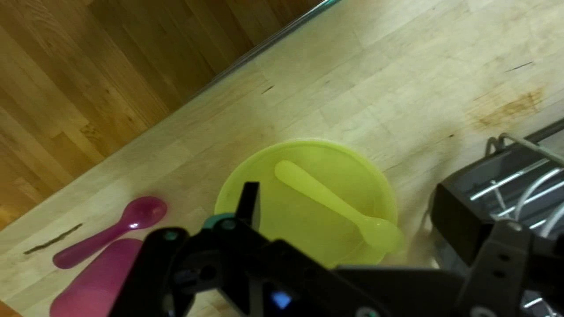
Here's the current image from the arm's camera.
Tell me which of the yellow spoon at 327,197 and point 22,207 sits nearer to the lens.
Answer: yellow spoon at 327,197
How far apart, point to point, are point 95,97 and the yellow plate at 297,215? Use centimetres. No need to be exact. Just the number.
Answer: 111
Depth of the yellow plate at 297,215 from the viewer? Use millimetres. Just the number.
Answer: 345
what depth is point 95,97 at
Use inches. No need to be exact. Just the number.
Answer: 46
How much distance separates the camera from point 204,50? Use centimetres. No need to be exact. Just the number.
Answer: 112
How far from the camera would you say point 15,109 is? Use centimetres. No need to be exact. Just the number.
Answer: 118
